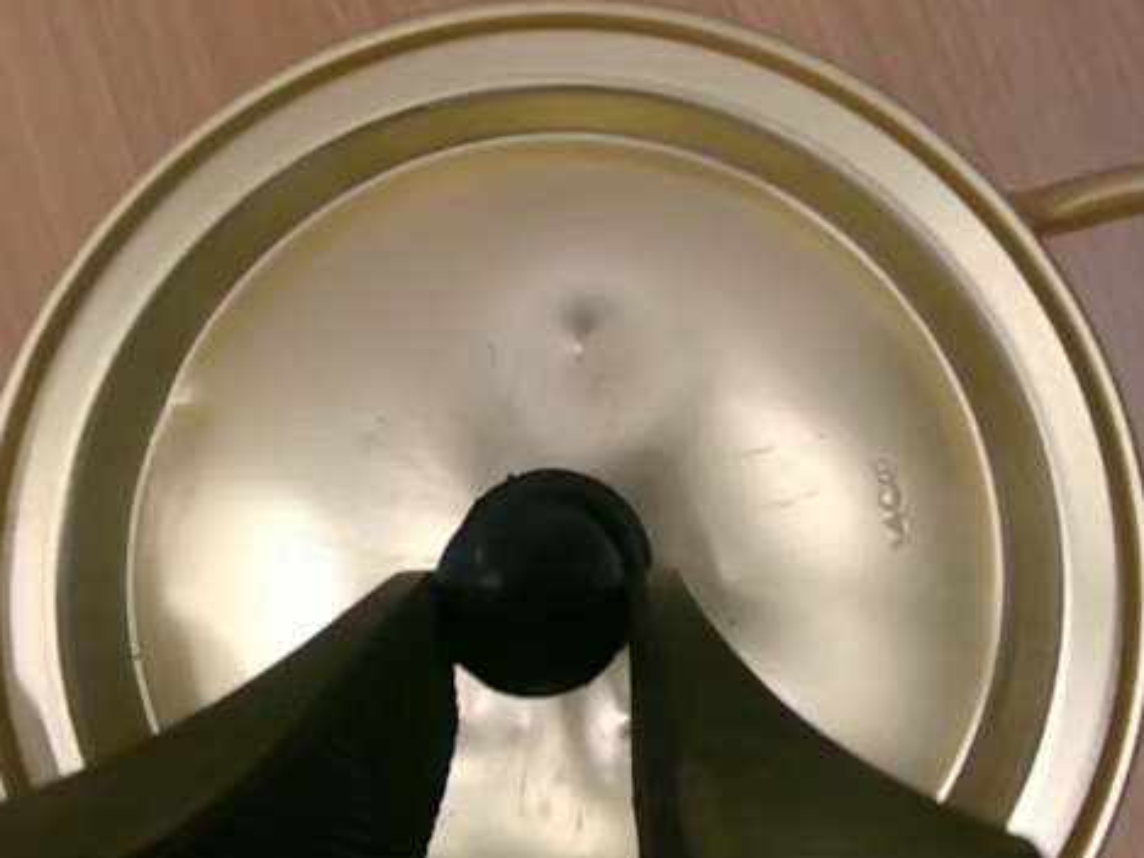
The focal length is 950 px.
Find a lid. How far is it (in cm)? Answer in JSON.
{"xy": [615, 244], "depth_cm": 14.5}
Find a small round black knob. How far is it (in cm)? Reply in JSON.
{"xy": [540, 561], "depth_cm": 11.8}
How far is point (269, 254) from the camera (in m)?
0.148
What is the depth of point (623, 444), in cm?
14.1
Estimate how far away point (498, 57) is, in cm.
14.2
